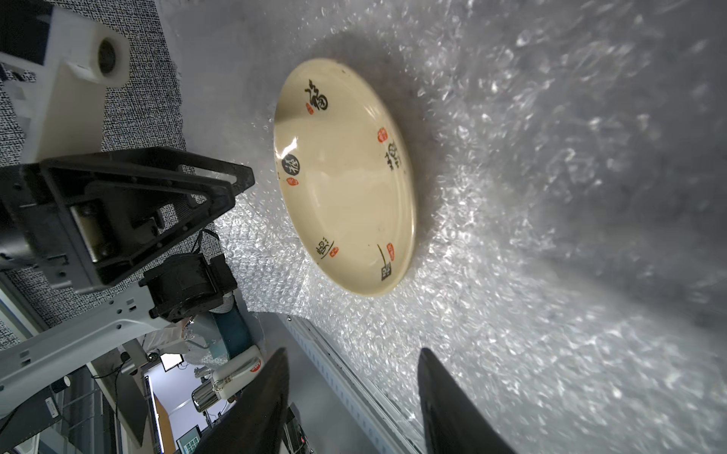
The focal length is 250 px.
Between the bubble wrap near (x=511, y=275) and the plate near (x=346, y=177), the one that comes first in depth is the bubble wrap.
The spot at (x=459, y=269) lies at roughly 141 mm from the camera.
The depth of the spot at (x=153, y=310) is 366 mm.
